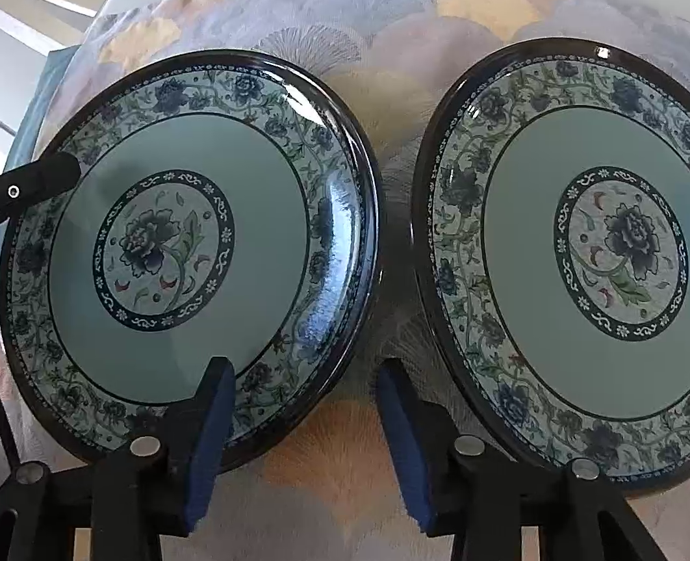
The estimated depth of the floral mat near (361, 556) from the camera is 11.4 centimetres.
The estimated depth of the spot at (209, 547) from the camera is 11.8 centimetres.
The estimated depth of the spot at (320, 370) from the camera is 11.6 centimetres.
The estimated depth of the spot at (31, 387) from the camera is 12.4 centimetres.
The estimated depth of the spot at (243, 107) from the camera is 15.1 centimetres.
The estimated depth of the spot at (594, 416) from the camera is 11.3 centimetres.
